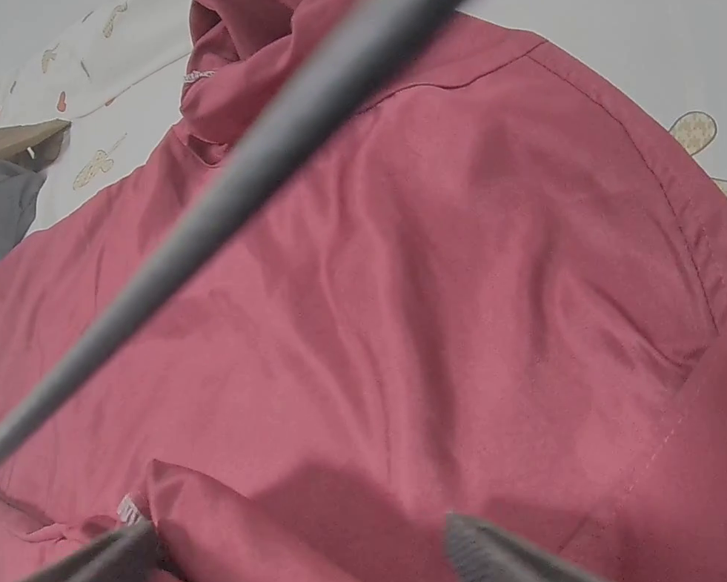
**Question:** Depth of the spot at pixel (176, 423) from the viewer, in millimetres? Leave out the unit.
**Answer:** 152

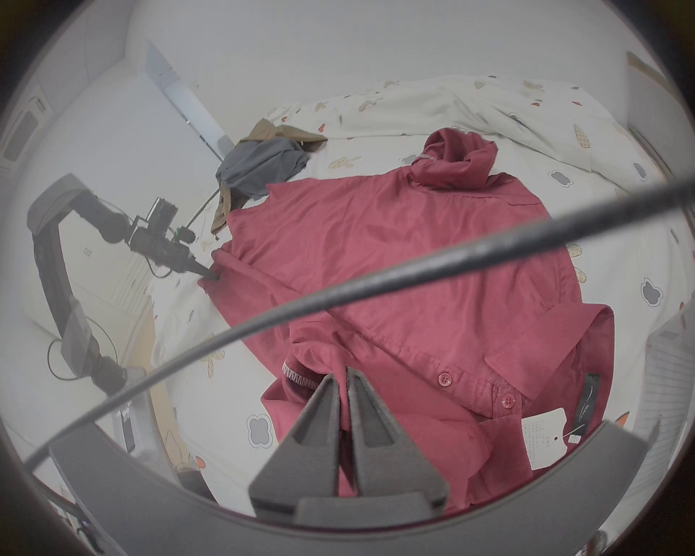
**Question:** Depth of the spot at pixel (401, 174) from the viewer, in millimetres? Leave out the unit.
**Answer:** 267

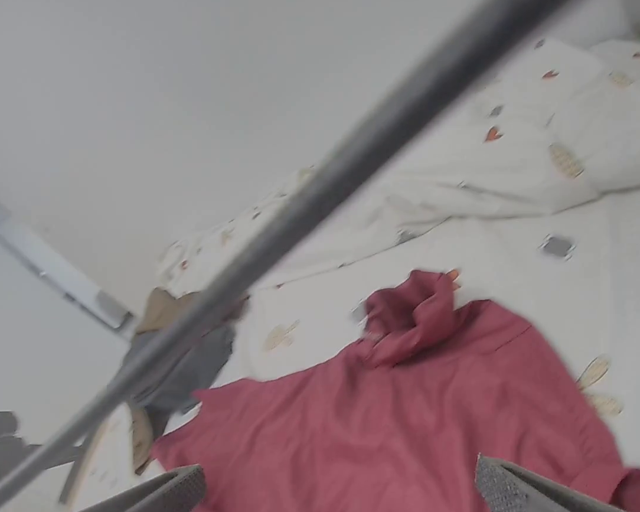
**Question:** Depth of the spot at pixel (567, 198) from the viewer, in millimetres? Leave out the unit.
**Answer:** 312

